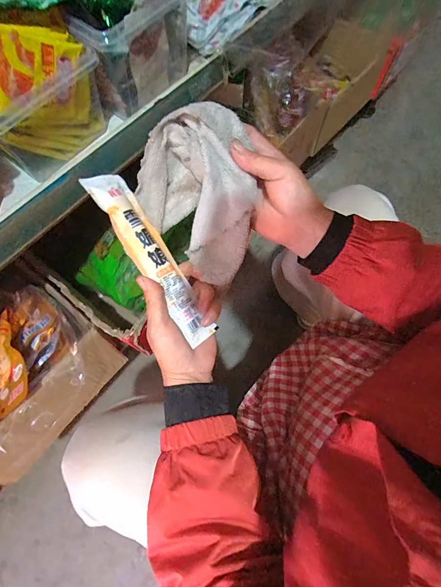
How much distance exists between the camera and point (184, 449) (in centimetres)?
28.1

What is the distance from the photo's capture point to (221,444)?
0.949ft

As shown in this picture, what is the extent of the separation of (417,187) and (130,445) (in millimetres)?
1080

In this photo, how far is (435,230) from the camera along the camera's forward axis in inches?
37.70

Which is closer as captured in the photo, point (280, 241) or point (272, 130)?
point (280, 241)

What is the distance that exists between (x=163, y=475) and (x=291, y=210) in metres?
0.27

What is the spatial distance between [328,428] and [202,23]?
585 mm

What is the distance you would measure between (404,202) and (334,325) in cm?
73.9

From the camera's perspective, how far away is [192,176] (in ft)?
1.00

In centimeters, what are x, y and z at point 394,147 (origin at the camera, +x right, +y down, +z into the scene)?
(56.0, -47.0, 100.4)

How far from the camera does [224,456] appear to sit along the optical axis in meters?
0.28

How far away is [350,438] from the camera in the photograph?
22.6 centimetres

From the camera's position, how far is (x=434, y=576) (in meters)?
0.11

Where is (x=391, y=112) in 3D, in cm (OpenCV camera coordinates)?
(56.1, -59.5, 102.4)

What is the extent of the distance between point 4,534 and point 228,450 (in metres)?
0.67

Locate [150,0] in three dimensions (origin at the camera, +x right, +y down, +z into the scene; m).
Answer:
(-0.076, -0.319, 0.339)

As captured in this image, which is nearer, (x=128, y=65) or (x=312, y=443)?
(x=312, y=443)

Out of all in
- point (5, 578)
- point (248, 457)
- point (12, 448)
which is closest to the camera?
point (248, 457)

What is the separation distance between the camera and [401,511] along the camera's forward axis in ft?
0.46

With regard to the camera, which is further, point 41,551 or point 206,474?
point 41,551

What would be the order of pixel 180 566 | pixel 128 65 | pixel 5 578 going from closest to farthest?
pixel 180 566
pixel 128 65
pixel 5 578

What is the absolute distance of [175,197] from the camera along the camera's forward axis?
324mm

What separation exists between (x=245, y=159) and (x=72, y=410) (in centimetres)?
49.4
